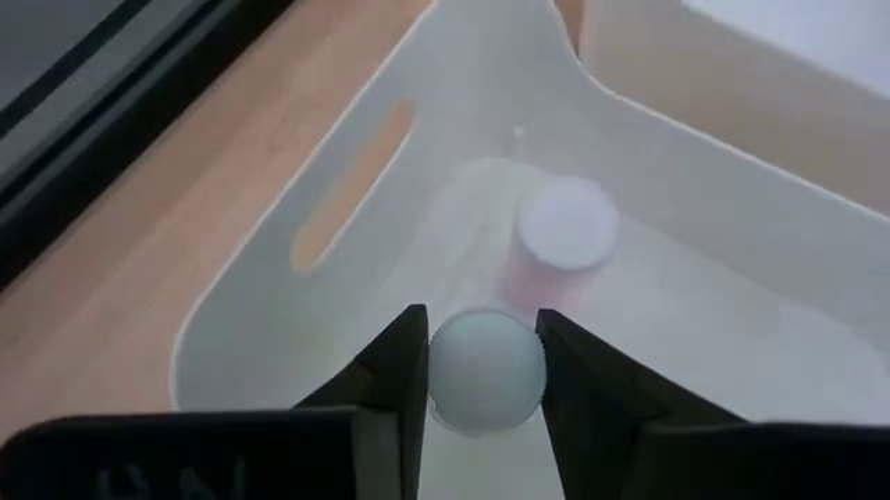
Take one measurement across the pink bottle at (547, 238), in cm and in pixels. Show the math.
Physical span ~ 2.5 cm
Endpoints: (518, 209), (588, 279)
Span in pixels = sqrt((588 - 518)**2 + (279 - 209)**2) = 99 px
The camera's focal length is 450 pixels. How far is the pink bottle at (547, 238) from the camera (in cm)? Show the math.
Depth = focal length * physical span / span in pixels = 450 * 2.5 / 99 = 11.4 cm
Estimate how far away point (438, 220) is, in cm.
16.5
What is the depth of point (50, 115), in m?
0.184
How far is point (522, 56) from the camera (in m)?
0.133
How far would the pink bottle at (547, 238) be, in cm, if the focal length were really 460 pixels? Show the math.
Depth = focal length * physical span / span in pixels = 460 * 2.5 / 99 = 11.6 cm
